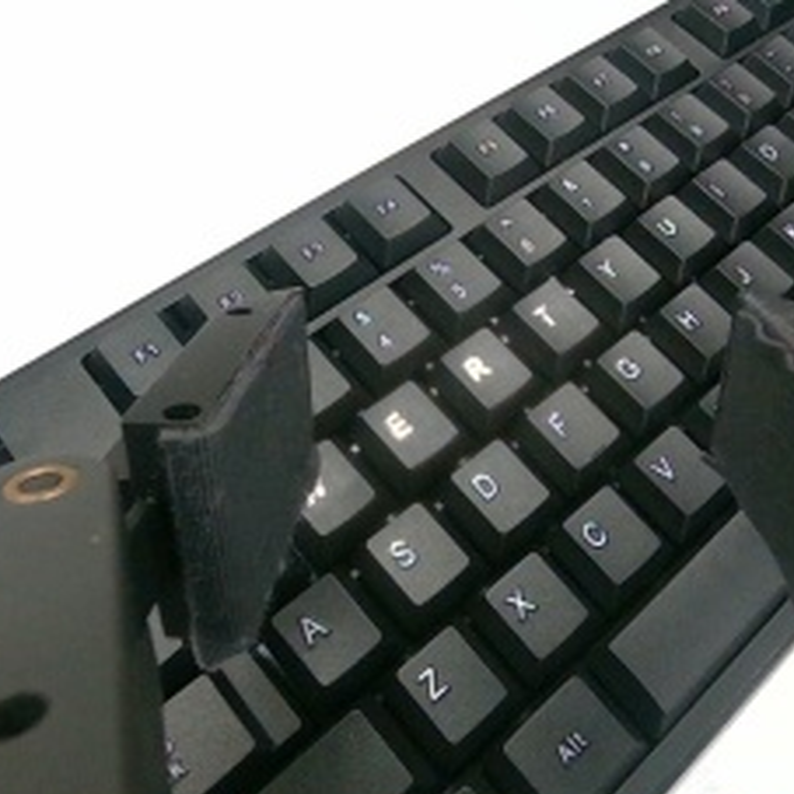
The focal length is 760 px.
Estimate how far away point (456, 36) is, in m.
0.218
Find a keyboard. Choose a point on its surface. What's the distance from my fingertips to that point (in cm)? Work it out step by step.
Where the fingertips would meet: at (499, 386), depth ≈ 10.8 cm
Keyboard: at (767, 148), depth ≈ 17.8 cm
Forward = object depth - fingertip depth = 17.8 - 10.8 = 7.0 cm
Right of the fingertips ≈ 6.7 cm
Down from the fingertips ≈ -5.9 cm
Straight-line distance = √(forward² + right² + down²) = √(7.0² + 6.7² + (-5.9)²) = 11.3 cm
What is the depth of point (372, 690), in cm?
12.1
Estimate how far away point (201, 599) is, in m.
0.080
